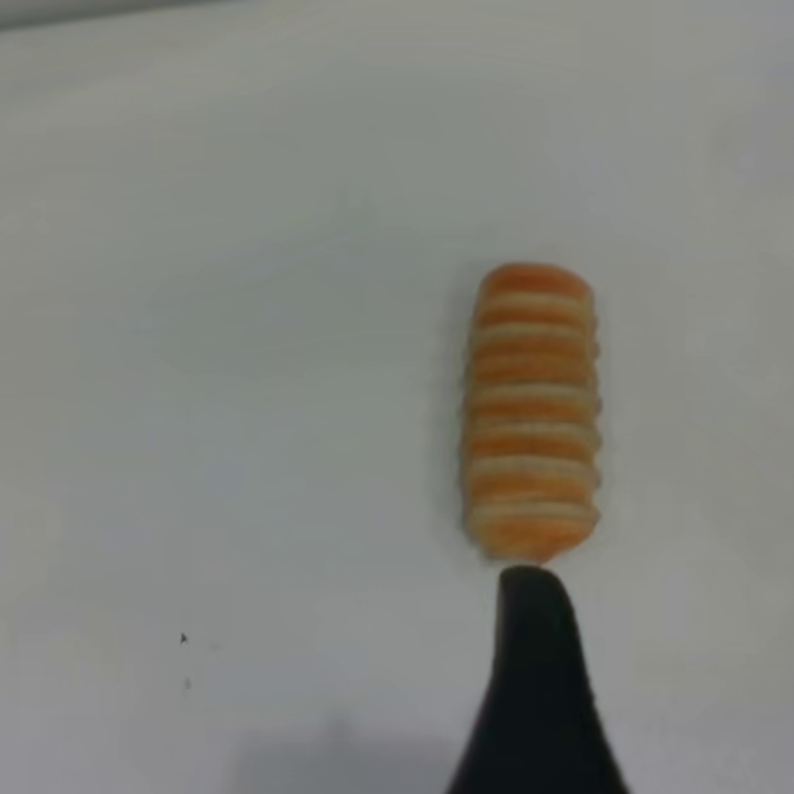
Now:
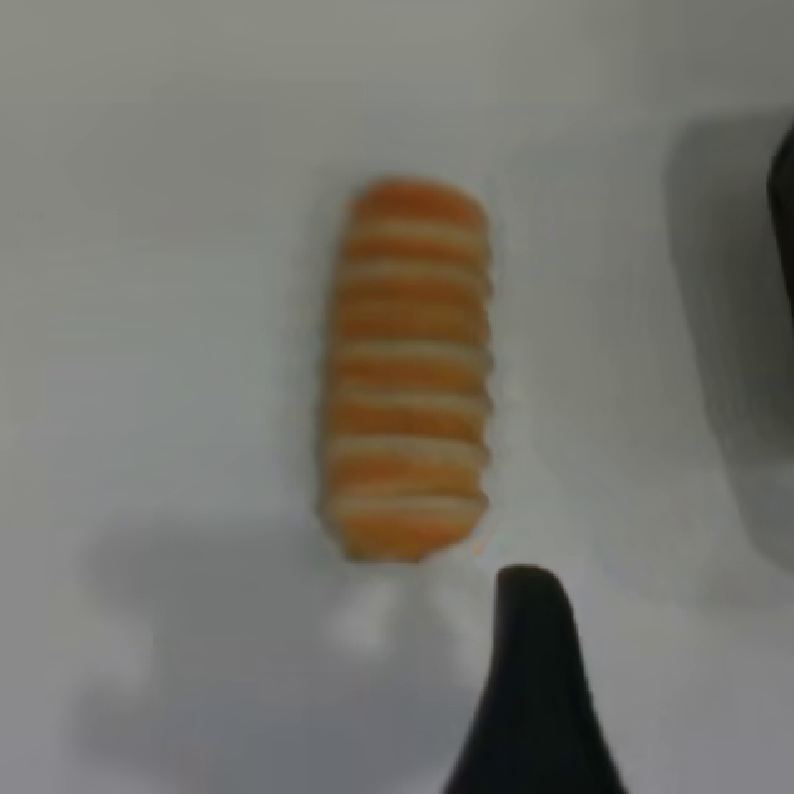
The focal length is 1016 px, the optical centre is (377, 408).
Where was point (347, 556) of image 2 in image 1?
[486, 558]
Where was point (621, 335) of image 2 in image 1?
[711, 383]
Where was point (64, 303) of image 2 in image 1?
[262, 370]
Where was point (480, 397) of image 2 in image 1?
[591, 429]
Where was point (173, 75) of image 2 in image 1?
[343, 200]
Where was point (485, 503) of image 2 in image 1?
[598, 515]
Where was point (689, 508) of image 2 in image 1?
[778, 524]
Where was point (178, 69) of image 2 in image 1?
[347, 195]
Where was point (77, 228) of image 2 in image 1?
[272, 315]
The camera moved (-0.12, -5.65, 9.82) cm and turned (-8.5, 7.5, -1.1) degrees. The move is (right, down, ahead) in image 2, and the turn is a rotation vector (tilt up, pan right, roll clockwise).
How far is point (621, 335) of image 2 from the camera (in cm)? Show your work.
Match in image 1: (711, 383)
Lens distortion: small
With the camera's turn undone = (711, 383) rotated by (8.5, -7.5, 1.1) degrees = (574, 239)
Parallax in y = 239 − 335 = -96 px
Pixels from centre = 239 − 408 = -169 px
Depth = (focal length × move down − pixels from centre × move ahead) / parallax = (1016 × (-5.65) − (-169) × 9.82) / (-96) = (-5740.4 − (-1659.58)) / (-96) = -4080.82 / (-96) = 42.5 cm
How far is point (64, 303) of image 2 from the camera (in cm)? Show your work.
Match in image 1: (262, 370)
Lens distortion: small
With the camera's turn undone = (262, 370) rotated by (8.5, -7.5, 1.1) degrees = (123, 210)
Parallax in y = 210 − 303 = -93 px
Pixels from centre = 210 − 408 = -198 px
Depth = (focal length × move down − pixels from centre × move ahead) / parallax = (1016 × (-5.65) − (-198) × 9.82) / (-93) = (-5740.4 − (-1944.36)) / (-93) = -3796.04 / (-93) = 40.8 cm
